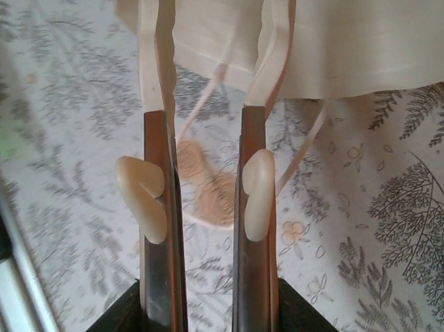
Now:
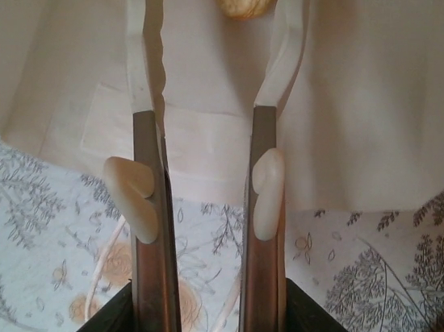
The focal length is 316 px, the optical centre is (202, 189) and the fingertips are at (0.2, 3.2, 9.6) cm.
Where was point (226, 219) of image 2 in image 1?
[285, 126]
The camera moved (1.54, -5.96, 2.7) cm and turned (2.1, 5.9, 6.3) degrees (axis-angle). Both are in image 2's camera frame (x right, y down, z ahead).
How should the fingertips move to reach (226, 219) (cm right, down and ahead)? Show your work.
Same point in image 1: (285, 126)
Lens distortion: small
With the camera's turn undone = (285, 126) rotated by (-2.1, -5.9, -6.3) degrees = (244, 132)
Disparity in y = 132 - 219 = -87 px
Pixels from centre = 132 - 189 = -57 px
Depth = (focal length · move down - pixels from centre · move ahead) / disparity = (316 · (-5.96) - (-57) · 2.7) / (-87) = (-1883.36 - (-153.9)) / (-87) = -1729.46 / (-87) = 19.9 cm
Right of the camera = (x - centre x) · depth / focal length = (226 - 202) · 19.9 / 316 = 1.5 cm
Down from the camera = (y - centre y) · depth / focal length = (219 - 189) · 19.9 / 316 = 1.9 cm
From the fingertips = (right, down, depth) - fingertips = (1.5, 1.9, 19.9) - (0.2, 3.2, 9.6) = (1.3, -1.3, 10.3) cm
Between the fingers? no
